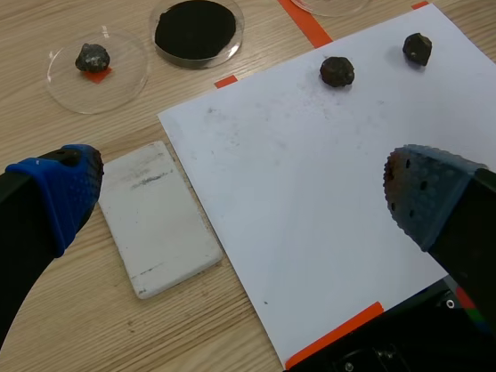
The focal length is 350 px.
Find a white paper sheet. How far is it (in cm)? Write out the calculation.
Pixel: (283, 153)
Edge pixels: (308, 53), (423, 287)
Span in the image = sqrt((423 - 308)^2 + (287 - 53)^2) = 261 px
True span ≈ 21.1 cm
Depth = focal length * true span / span in the image = 350 * 21.1 / 261 = 28.3 cm
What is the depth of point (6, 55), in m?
0.320
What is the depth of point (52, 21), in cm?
33.8
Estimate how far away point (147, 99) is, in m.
0.300
